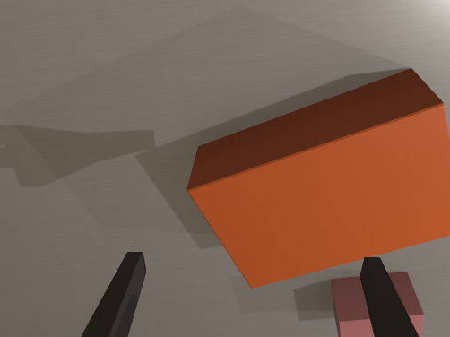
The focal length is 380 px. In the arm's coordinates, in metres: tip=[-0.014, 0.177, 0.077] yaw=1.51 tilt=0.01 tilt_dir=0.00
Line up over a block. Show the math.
Block: pixel (358, 315)
Spot straight below the gripper: (256, 111)
Gap right in the picture ≈ 0.084 m
Gap up in the picture ≈ -0.159 m
Picture right, in the arm's axes = (cos(yaw), sin(yaw)) = (cos(1.51), sin(1.51)) = (0.061, 0.998)
Picture up, in the arm's axes = (-sin(yaw), cos(yaw)) = (-0.998, 0.061)
Move = gap right × picture right + gap up × picture up = 0.084 × (0.061, 0.998) + (-0.159) × (-0.998, 0.061) = (0.164, 0.074) m
New position = tip + move = (-0.014, 0.177) + (0.164, 0.074) = (0.150, 0.251) m
Distance to move = √(0.164² + 0.074²) = 0.180 m
Already lined up (within 0.02 m)? 0.180 ≥ 0.02, so no
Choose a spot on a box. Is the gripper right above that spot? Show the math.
Box: pixel (333, 181)
Spot straight below the gripper: (256, 111)
Gap right in the picture ≈ 0.044 m
Gap up in the picture ≈ -0.017 m
Picture right, in the arm's axes = (cos(yaw), sin(yaw)) = (cos(1.51), sin(1.51)) = (0.061, 0.998)
Picture up, in the arm's axes = (-sin(yaw), cos(yaw)) = (-0.998, 0.061)
Move = gap right × picture right + gap up × picture up = 0.044 × (0.061, 0.998) + (-0.017) × (-0.998, 0.061) = (0.020, 0.043) m
New position = tip + move = (-0.014, 0.177) + (0.020, 0.043) = (0.006, 0.220) m
Distance to move = √(0.020² + 0.043²) = 0.047 m
Lined up (within 0.02 m)? 0.047 ≥ 0.02, so no
